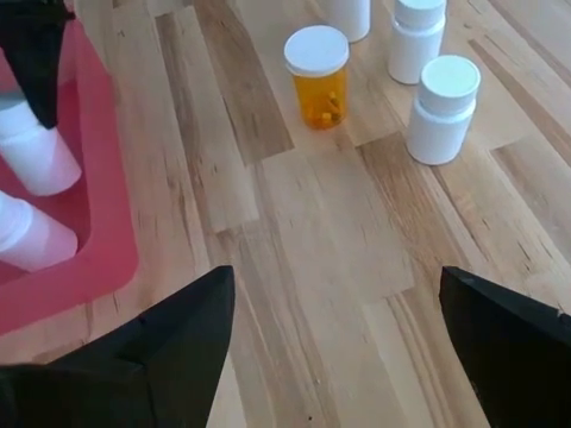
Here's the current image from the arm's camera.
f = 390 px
Which side of the pill bottle at pixel x=317, y=48, left or right, should a spoon go if it must sit between the pill bottle at pixel x=317, y=48 and the white bottle at pixel x=449, y=83 in the picture?

right

Which way would a fan aimed from the pill bottle at pixel x=317, y=48 at the white bottle at pixel x=449, y=83 push the air, left or right as seen by the camera?

right

